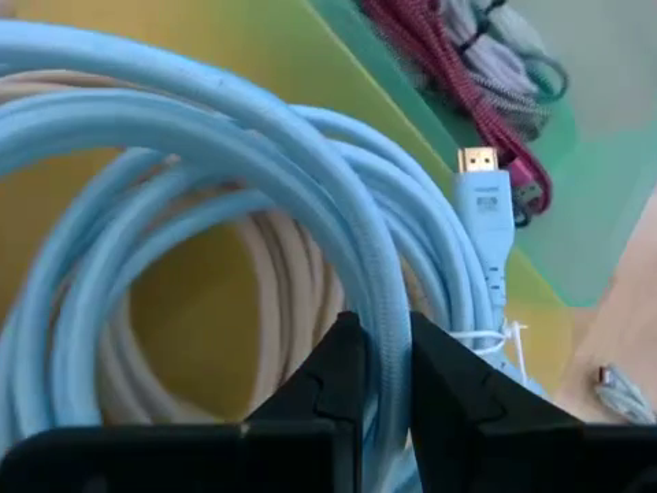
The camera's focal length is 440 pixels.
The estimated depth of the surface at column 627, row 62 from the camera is 13.2 in.
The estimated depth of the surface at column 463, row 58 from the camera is 9.0 in.
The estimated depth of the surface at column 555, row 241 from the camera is 10.8 in.
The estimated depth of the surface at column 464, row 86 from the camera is 8.7 in.
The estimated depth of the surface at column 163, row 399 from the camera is 5.8 in.
